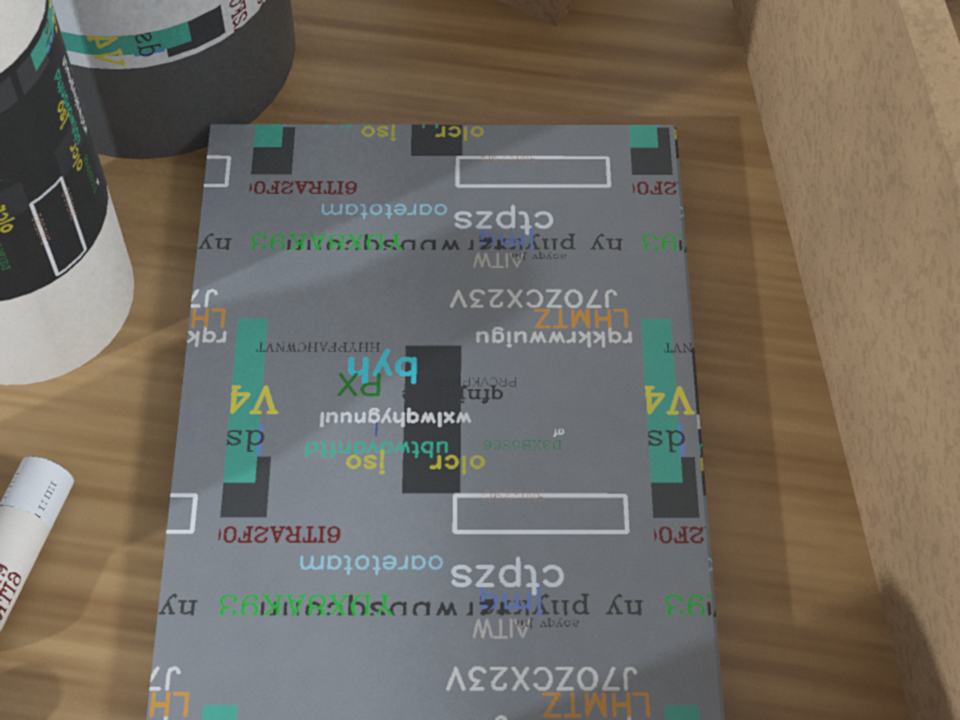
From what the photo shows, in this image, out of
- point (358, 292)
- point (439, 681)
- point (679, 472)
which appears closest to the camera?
point (439, 681)

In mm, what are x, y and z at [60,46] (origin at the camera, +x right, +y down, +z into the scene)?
(-98, -73, 390)

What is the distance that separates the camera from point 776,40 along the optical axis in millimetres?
481

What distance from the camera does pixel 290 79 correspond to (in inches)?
20.29

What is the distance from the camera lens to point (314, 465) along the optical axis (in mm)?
433

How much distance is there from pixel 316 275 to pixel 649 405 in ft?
0.33

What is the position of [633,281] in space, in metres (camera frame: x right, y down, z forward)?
(0.043, -0.022, 0.463)

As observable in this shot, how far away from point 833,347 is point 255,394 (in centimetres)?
15.5

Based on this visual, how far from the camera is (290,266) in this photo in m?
0.47

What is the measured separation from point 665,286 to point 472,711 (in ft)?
0.44

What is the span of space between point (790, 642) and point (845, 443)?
0.193 feet

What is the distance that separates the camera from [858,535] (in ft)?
1.43

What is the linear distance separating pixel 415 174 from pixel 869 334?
142 mm

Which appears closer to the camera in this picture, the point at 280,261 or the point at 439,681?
the point at 439,681

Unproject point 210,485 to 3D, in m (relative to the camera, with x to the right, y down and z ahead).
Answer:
(-0.069, 0.032, 0.429)

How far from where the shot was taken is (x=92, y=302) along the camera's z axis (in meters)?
0.45

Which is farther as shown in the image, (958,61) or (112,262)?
(112,262)

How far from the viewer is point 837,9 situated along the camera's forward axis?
0.42m

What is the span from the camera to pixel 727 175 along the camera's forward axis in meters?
0.50

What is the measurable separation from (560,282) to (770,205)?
7.3cm

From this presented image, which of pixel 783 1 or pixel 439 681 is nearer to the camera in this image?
pixel 439 681

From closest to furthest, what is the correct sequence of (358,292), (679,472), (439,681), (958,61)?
(958,61) < (439,681) < (679,472) < (358,292)

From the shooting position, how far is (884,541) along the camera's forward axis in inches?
16.43
